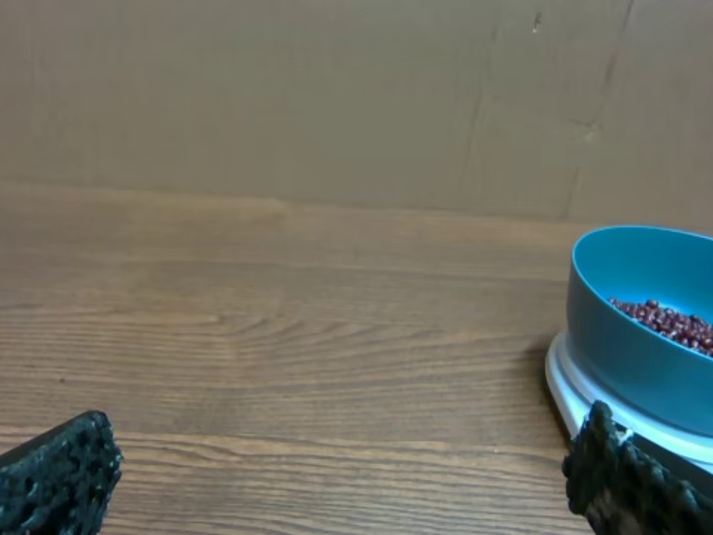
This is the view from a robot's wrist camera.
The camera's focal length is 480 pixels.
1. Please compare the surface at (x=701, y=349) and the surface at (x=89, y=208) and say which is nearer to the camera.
the surface at (x=701, y=349)
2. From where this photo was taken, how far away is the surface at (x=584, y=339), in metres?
0.301 metres
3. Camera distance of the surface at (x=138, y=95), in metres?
0.559 metres
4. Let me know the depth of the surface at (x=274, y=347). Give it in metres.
0.370 metres
